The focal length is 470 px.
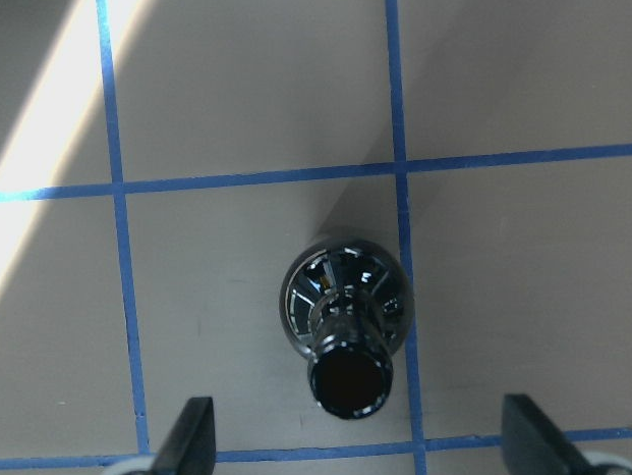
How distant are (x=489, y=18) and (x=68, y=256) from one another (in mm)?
406

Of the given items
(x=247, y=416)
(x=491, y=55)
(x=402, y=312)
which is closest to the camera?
(x=402, y=312)

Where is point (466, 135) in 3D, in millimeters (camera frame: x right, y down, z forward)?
(125, -85, 389)

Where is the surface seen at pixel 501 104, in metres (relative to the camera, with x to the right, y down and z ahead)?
(0.153, -0.110, 0.386)

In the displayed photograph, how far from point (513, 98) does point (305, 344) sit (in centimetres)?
27.7

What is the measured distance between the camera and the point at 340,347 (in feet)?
0.506

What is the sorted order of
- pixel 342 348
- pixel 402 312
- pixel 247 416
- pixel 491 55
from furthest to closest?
pixel 247 416
pixel 491 55
pixel 402 312
pixel 342 348

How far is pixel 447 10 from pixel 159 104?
251 mm

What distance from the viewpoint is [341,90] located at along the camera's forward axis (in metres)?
0.390

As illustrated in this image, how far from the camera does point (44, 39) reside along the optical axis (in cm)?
39.6

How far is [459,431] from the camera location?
0.409 metres

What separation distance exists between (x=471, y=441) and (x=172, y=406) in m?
0.264

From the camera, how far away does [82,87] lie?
39.8cm

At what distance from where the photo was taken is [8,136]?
40.3cm

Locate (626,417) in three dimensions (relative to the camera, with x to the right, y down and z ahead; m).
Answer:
(0.268, 0.155, 0.403)

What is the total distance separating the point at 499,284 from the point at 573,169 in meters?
0.113

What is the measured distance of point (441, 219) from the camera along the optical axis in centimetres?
39.6

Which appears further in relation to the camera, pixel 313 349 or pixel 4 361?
pixel 4 361

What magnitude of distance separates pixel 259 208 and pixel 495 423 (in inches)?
10.86

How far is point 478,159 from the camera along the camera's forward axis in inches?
15.38

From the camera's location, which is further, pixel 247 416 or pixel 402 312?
pixel 247 416

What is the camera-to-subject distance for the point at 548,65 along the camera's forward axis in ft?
1.255
